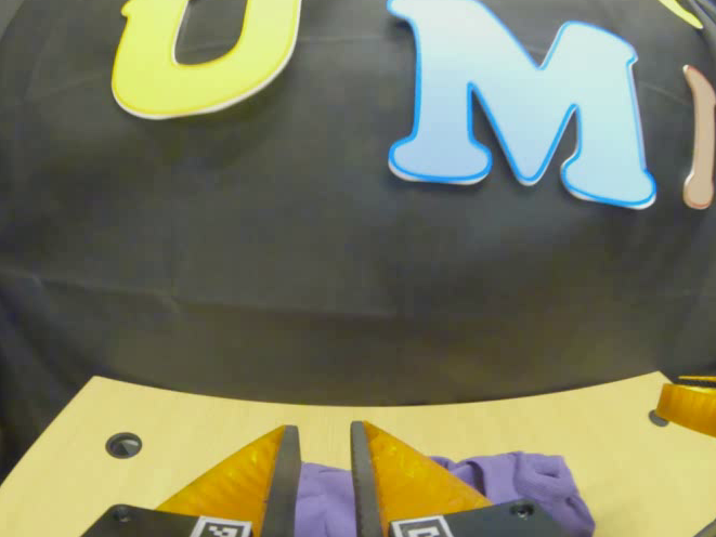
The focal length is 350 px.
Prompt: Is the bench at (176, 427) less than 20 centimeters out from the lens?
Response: no

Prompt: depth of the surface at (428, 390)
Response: 52.1 centimeters

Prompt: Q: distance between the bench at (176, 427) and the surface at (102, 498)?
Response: 17.8 centimeters

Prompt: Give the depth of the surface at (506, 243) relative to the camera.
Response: 44.1 centimeters

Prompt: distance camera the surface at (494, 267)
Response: 45.1 centimeters

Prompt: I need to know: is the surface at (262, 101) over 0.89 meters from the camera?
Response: no

